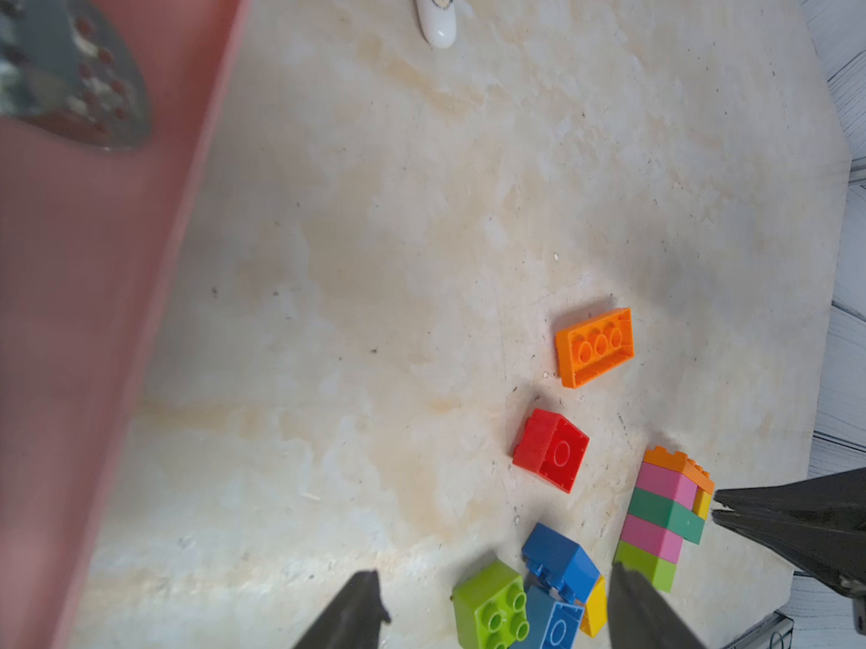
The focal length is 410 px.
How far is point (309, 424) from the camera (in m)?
0.153
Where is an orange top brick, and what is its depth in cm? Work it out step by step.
Location: (594, 345)
Edges: (587, 321), (606, 372)
Size in pixels = √((606 − 587)² + (372 − 321)²) = 54 px
Actual size ≈ 3.3 cm
Depth = focal length × actual size / size in pixels = 410 × 3.3 / 54 = 25.1 cm
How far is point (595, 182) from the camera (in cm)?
25.2
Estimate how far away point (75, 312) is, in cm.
10.9
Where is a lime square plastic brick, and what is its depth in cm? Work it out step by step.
Location: (490, 599)
Edges: (457, 637), (525, 593)
Size in pixels = √((525 − 457)² + (637 − 593)²) = 81 px
Actual size ≈ 3.9 cm
Depth = focal length × actual size / size in pixels = 410 × 3.9 / 81 = 19.7 cm
